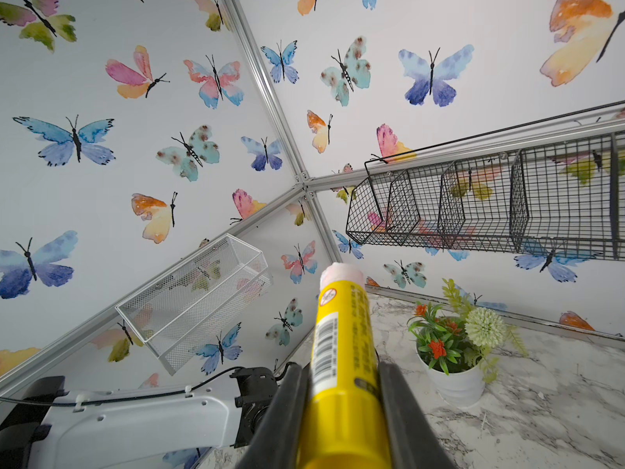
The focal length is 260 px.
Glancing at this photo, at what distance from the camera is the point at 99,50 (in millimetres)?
581

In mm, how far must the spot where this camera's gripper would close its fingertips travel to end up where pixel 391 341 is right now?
678

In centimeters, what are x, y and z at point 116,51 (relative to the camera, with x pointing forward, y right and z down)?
(59.8, -41.3, -36.3)

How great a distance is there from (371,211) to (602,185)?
47.1 centimetres

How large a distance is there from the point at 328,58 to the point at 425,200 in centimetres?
38.9

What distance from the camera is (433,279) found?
740 mm

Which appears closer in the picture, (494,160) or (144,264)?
(494,160)

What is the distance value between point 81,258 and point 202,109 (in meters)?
0.411

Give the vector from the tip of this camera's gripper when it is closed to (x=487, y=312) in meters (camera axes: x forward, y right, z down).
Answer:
(0.344, 0.302, 0.079)

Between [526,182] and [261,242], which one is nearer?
[526,182]

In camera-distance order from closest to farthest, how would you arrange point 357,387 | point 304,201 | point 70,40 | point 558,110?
point 357,387, point 558,110, point 70,40, point 304,201

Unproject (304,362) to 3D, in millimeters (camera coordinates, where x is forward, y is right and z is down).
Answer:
(776, -19, 350)

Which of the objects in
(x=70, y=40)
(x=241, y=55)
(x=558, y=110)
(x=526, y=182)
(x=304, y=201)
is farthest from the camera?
(x=304, y=201)

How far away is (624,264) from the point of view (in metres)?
0.423

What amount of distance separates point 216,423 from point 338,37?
0.681 meters

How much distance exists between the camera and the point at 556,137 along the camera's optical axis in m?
0.391

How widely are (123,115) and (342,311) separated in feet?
2.327

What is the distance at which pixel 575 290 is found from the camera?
0.497 m

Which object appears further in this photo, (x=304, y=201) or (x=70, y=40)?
(x=304, y=201)

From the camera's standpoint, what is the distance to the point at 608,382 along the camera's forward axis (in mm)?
418

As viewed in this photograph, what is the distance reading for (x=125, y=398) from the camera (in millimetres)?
286

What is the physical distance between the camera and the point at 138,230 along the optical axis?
63.0 cm

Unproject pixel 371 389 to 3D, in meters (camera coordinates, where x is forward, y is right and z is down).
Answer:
(0.077, 0.018, 0.043)

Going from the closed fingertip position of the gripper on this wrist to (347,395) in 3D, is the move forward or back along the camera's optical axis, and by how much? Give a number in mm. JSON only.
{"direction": "back", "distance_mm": 22}

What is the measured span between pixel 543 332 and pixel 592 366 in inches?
3.79

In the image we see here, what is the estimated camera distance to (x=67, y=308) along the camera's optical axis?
21.98 inches

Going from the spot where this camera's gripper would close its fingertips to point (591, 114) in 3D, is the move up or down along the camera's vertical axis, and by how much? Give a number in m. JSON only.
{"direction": "up", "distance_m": 0.222}
